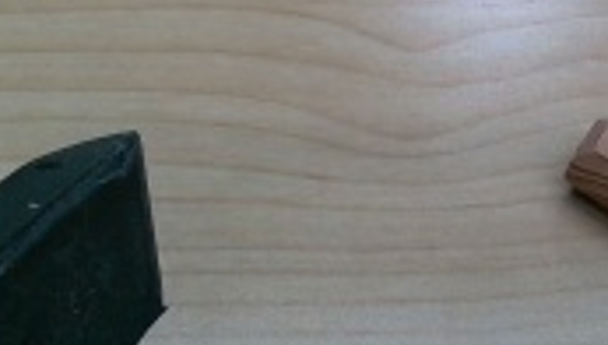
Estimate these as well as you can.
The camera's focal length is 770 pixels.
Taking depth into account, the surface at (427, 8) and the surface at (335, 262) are 69mm apart.
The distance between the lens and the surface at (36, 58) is 163mm.
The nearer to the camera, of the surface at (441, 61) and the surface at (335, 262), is the surface at (335, 262).
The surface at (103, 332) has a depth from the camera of 81mm.
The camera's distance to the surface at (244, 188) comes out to 142mm.
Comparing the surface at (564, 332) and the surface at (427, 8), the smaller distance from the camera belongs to the surface at (564, 332).
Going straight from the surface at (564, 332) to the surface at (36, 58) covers 114mm.
